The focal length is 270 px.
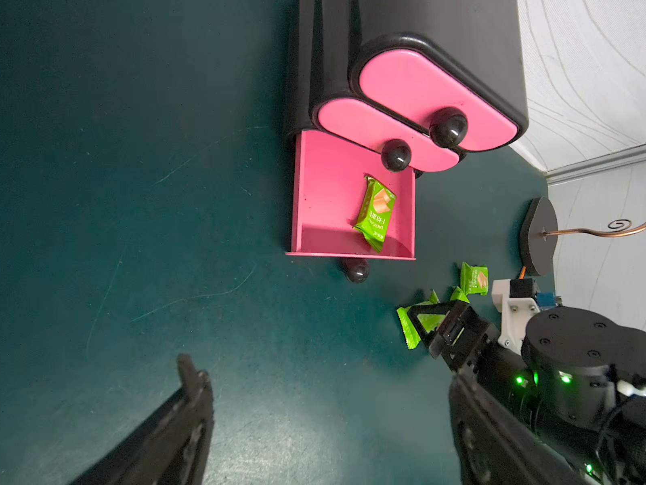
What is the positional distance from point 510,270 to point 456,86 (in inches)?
19.76

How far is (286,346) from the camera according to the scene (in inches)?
11.30

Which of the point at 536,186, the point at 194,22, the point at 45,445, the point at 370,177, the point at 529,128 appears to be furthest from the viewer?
the point at 536,186

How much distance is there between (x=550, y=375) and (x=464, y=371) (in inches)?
3.26

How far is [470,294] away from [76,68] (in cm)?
56.3

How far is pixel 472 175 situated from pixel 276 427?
51.7 centimetres

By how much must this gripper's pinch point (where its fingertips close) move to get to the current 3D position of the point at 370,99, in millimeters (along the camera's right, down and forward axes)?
(34, -156, 118)

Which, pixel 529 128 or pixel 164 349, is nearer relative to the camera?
pixel 164 349

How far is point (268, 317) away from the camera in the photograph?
280mm

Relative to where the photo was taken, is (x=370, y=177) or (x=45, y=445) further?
(x=370, y=177)

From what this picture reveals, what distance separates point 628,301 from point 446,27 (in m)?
0.767

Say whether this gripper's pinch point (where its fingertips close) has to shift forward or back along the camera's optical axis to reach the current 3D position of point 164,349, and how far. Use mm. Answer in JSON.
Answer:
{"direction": "forward", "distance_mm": 135}

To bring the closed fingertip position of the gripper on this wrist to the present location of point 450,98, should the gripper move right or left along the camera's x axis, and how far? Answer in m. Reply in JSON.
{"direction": "right", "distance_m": 0.096}

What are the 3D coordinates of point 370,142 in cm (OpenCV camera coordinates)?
(4.8, -9.4, 26.8)

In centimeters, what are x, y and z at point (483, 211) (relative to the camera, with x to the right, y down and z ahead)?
(32.3, -5.8, 52.9)

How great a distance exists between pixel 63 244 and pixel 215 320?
122mm

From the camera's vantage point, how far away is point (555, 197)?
2.423 ft

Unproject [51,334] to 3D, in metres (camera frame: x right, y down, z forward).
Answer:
(-0.190, 0.060, 0.198)

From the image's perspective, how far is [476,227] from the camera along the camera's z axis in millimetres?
510

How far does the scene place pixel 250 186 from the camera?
0.283 metres

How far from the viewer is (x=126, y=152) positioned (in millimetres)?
230

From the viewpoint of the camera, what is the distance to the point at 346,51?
21.6 cm

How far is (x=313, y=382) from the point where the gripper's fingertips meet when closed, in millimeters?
224

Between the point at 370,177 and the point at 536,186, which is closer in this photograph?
the point at 370,177

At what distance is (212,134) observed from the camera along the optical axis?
0.267 meters

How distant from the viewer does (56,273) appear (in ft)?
0.662

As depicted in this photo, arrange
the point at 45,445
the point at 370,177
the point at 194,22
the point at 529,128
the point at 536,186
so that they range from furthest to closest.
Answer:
the point at 536,186, the point at 529,128, the point at 370,177, the point at 194,22, the point at 45,445
